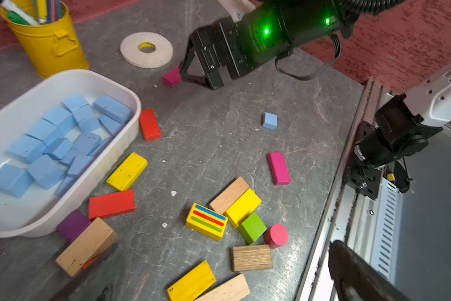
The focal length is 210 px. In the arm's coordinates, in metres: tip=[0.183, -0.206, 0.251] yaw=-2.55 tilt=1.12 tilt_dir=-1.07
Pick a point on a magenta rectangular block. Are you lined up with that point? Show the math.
Magenta rectangular block: pixel (172, 77)
Going straight down, the gripper lands at: (194, 283)
Offset right in the picture ≈ -0.085 m
Offset up in the picture ≈ 0.365 m
Picture right, in the arm's axes = (cos(yaw), sin(yaw)) = (cos(-2.55), sin(-2.55)) = (-0.830, -0.558)
Picture up, in the arm's axes = (-sin(yaw), cos(yaw)) = (0.558, -0.830)
Move = offset right × picture right + offset up × picture up = -0.085 × (-0.830, -0.558) + 0.365 × (0.558, -0.830) = (0.274, -0.256) m
New position = tip + move = (0.183, -0.206) + (0.274, -0.256) = (0.457, -0.462) m
Distance to move = √(0.274² + (-0.256)²) = 0.375 m
Lined up (within 0.02 m)? 0.375 ≥ 0.02, so no
